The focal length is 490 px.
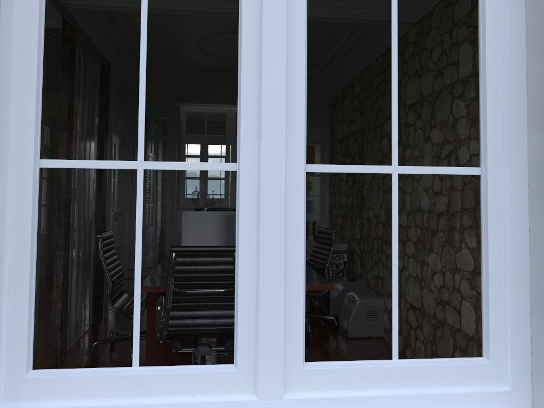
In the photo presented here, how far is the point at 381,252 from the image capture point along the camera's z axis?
4852 millimetres

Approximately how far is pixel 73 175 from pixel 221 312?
6.70 ft

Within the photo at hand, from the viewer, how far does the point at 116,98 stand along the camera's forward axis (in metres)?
5.95

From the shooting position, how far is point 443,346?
353 centimetres

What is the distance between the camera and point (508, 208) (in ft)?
4.75

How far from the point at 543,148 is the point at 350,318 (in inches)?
141

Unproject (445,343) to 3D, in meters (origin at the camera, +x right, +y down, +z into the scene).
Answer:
(1.21, 0.97, 3.49)

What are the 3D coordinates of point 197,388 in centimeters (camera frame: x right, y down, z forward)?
(-20, 50, 137)

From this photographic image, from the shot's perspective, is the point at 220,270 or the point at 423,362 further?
the point at 220,270

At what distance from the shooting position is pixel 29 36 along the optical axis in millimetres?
1313

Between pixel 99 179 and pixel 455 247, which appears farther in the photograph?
pixel 99 179

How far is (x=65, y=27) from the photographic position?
12.9ft

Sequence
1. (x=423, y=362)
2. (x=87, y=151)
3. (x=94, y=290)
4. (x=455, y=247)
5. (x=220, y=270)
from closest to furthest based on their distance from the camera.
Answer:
(x=423, y=362) → (x=220, y=270) → (x=455, y=247) → (x=87, y=151) → (x=94, y=290)

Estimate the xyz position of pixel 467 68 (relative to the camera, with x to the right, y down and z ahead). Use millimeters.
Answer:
(1274, -889, 3156)

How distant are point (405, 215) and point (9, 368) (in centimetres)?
344

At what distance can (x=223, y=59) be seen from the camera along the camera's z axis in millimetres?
5802

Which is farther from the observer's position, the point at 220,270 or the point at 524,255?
the point at 220,270

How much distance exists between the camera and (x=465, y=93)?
125 inches

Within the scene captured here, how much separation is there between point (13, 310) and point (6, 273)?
10 centimetres

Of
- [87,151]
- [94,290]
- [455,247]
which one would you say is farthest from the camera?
[94,290]

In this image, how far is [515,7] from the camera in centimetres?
145

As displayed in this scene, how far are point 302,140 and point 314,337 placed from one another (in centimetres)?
370

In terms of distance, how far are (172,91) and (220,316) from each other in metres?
4.43
